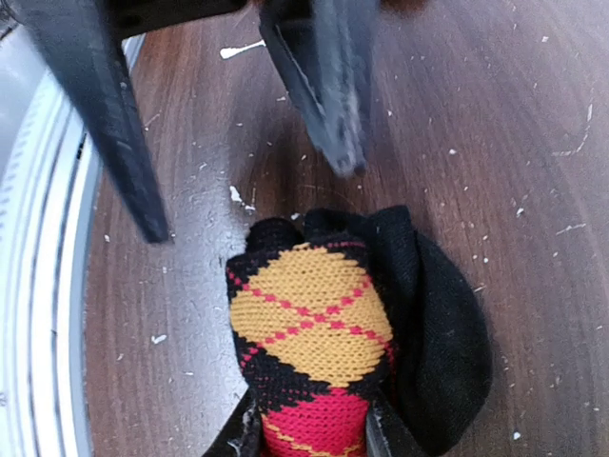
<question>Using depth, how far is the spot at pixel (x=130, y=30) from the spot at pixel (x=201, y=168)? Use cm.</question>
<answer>approx. 7.8 centimeters</answer>
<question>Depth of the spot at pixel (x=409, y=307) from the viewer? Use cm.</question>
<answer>approx. 9.0 centimeters</answer>
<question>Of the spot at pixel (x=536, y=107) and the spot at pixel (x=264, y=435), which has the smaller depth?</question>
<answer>the spot at pixel (x=264, y=435)</answer>
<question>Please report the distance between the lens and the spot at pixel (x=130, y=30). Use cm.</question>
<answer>approx. 8.5 centimeters</answer>
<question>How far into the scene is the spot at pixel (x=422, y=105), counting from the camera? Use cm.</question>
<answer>approx. 14.2 centimeters</answer>
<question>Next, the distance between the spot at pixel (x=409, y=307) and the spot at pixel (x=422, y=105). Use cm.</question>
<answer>approx. 10.0 centimeters</answer>
